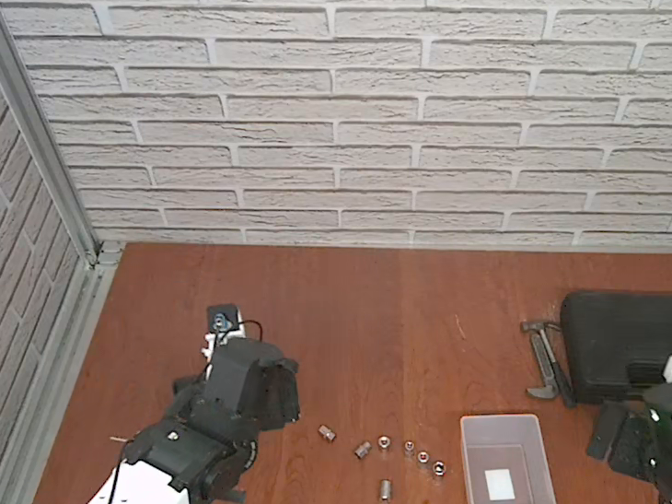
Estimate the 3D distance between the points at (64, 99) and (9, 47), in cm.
10.4
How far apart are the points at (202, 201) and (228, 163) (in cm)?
9.9
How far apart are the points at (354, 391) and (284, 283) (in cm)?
26.2
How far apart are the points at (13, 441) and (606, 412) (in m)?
0.87
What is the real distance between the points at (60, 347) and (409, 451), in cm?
63.3
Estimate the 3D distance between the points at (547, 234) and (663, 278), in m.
0.22
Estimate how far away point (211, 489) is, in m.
0.56
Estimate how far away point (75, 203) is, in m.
1.17
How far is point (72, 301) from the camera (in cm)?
120.7
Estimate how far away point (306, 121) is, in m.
1.06
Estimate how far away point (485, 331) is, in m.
1.12
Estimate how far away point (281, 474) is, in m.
0.95
